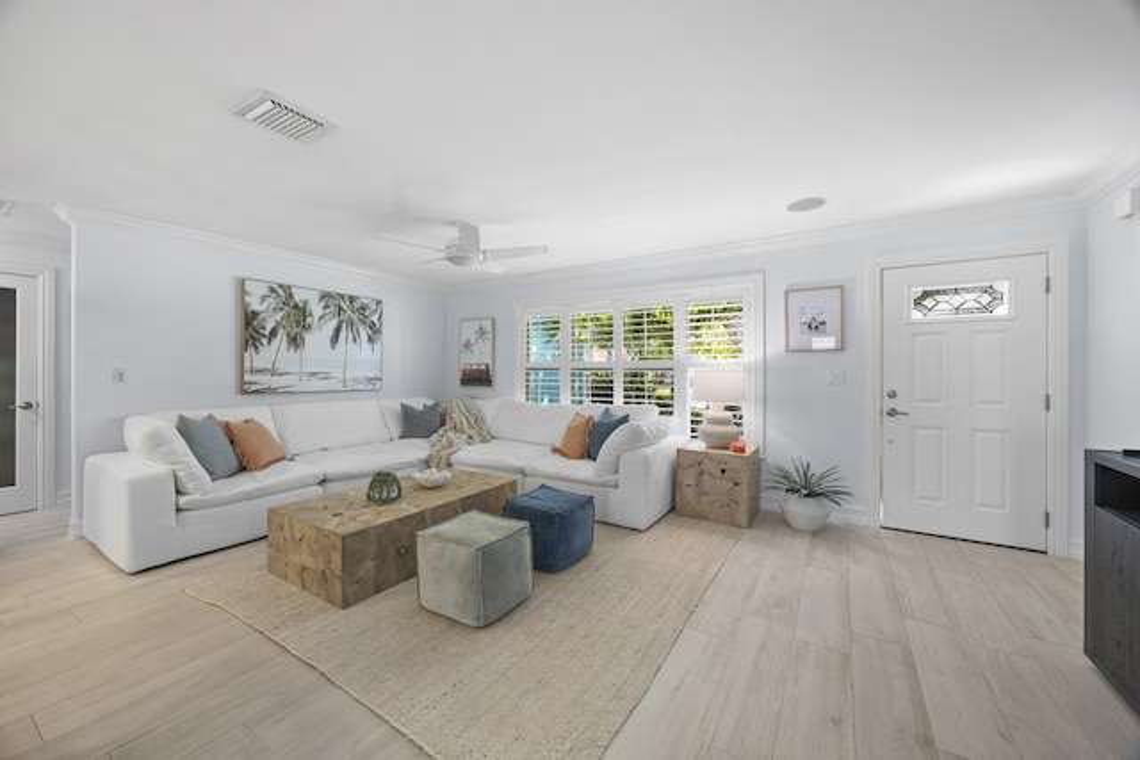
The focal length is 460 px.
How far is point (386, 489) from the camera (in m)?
2.753
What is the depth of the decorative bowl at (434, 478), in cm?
305.7
